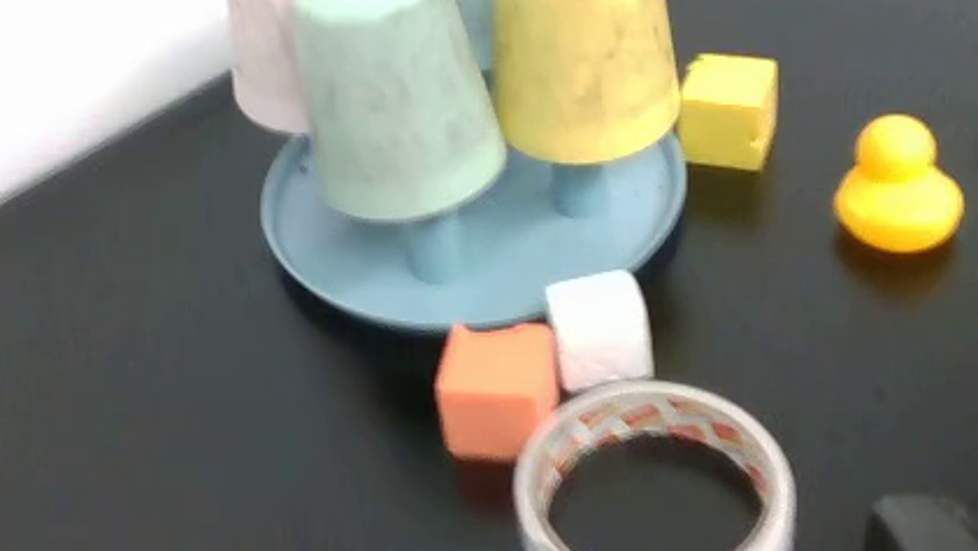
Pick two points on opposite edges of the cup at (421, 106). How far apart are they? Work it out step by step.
Physical span ≈ 7.1 cm
Edges: (312, 143), (484, 86)
Span in the image = √((484 - 312)² + (143 - 86)²) = 181 px
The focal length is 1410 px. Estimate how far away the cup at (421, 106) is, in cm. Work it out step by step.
Depth = focal length × physical span / span in the image = 1410 × 7.1 / 181 = 55.3 cm
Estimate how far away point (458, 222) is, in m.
0.599
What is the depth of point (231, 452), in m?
0.546
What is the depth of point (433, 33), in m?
0.523
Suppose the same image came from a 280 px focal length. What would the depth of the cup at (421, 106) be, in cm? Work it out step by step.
Depth = focal length × physical span / span in the image = 280 × 7.1 / 181 = 11.0 cm
